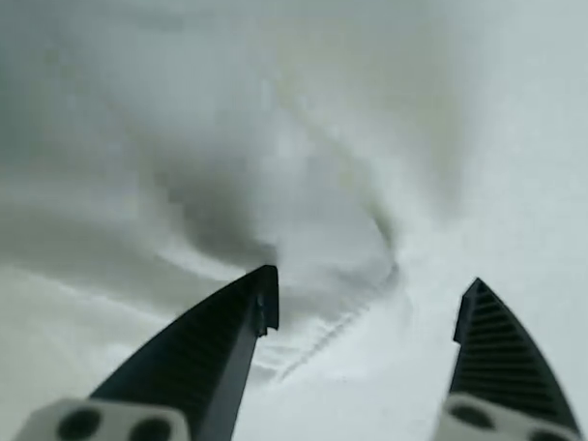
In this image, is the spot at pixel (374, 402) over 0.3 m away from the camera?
Nope
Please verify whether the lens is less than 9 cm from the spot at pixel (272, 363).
Nope
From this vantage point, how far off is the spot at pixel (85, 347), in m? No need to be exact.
0.16 m
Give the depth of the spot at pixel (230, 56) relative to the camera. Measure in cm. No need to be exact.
12 cm
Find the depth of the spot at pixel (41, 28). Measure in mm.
112 mm
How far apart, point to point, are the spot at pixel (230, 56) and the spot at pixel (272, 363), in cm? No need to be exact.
11 cm
